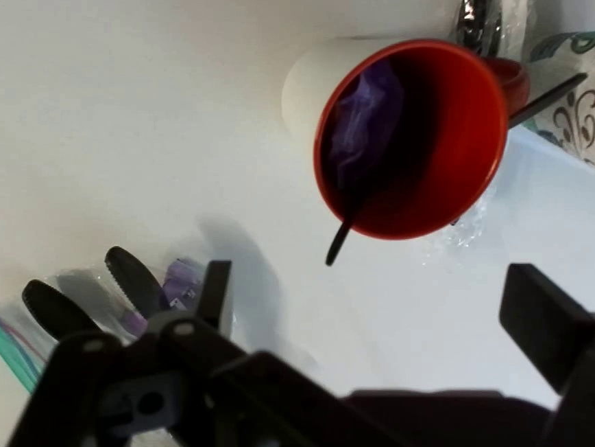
Could you figure out which of point [110, 53] and point [233, 353] is farther away?
Point [110, 53]
Could you figure out which of the mug at [412, 138] and point [482, 157] is farther away?
The mug at [412, 138]
From the mug at [412, 138], how far is point [482, 140] in centimetres?
About 4.8cm
